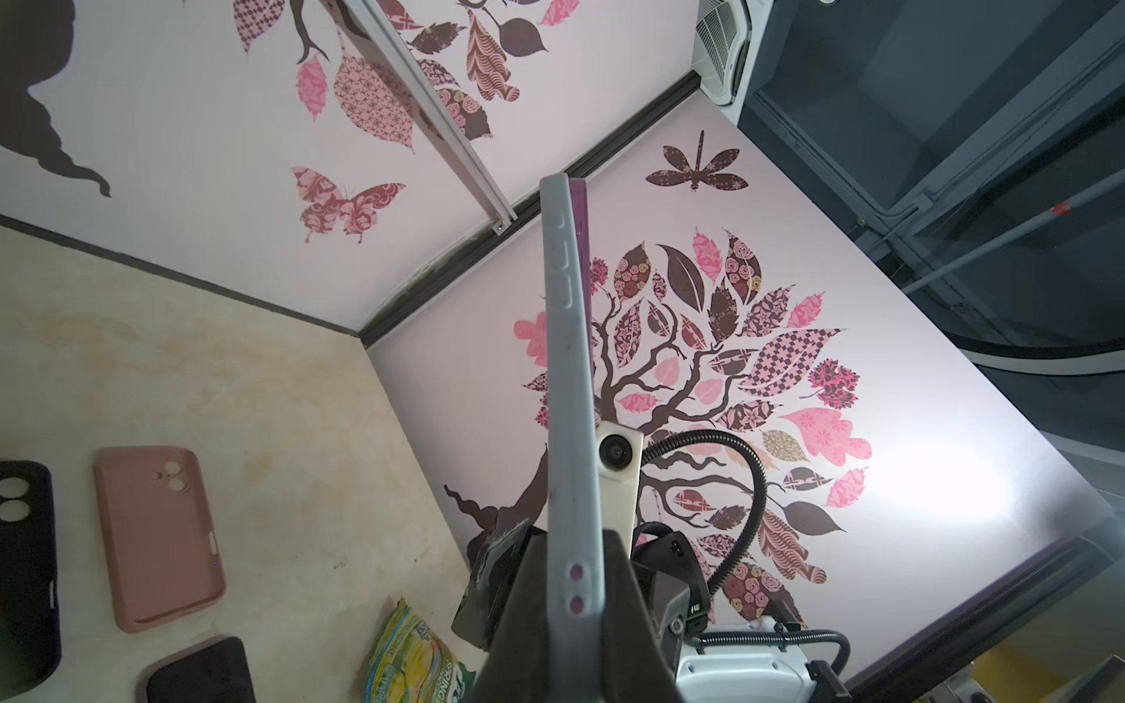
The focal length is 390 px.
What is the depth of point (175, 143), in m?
0.471
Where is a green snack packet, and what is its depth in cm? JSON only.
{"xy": [416, 672], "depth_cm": 46.0}
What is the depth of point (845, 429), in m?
0.711
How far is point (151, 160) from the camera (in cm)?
46.8
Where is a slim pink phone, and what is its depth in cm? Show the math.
Location: (158, 531)
Edge pixels: (147, 447), (173, 619)
Size in the image = sqrt((173 - 147)**2 + (619 - 447)**2) = 174 px
True size ~ 15.2 cm
Distance from the camera = focal length * true size / size in the image = 390 * 15.2 / 174 = 34.1 cm
